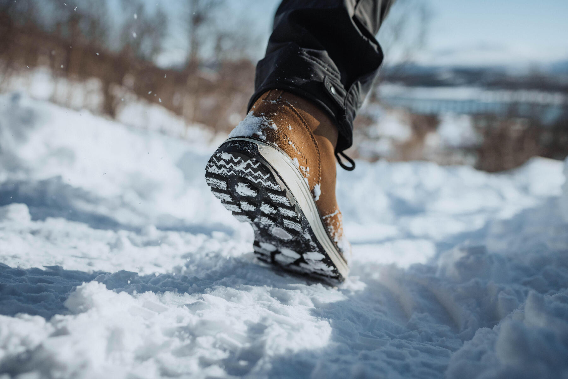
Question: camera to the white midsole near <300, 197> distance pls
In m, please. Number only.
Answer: 0.47

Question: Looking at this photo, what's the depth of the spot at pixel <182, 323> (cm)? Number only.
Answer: 38

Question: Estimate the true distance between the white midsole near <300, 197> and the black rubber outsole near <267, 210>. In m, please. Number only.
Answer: 0.04

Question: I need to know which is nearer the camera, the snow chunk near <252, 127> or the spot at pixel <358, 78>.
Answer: snow chunk near <252, 127>

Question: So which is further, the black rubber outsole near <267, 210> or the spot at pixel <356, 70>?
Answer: spot at pixel <356, 70>

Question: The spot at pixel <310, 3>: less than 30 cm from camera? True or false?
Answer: False

